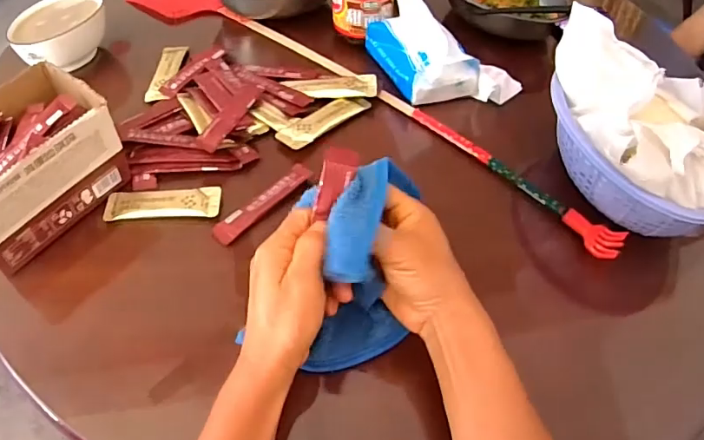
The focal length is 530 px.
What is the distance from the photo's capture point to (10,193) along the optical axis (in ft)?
1.241

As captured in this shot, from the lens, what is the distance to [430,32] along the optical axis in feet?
1.857

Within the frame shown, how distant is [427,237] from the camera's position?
0.369 metres

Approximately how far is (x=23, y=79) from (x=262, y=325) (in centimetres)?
37.5

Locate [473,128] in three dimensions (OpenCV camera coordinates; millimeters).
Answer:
(149, -110, 626)

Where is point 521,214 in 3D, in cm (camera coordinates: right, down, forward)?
(19.8, -1.0, 59.5)

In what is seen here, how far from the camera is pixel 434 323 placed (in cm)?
36.1

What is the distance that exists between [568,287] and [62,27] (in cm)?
68.9

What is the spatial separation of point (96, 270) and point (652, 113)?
0.581 meters

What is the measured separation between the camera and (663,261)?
543 mm

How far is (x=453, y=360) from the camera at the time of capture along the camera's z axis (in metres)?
0.355

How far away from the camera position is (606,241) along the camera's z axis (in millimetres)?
479

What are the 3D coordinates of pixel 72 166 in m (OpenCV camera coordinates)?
(-0.248, -0.054, 0.428)

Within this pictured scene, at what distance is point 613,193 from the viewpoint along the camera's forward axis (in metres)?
0.457

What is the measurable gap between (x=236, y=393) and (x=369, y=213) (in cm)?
14.7

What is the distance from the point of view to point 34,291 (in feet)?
1.507
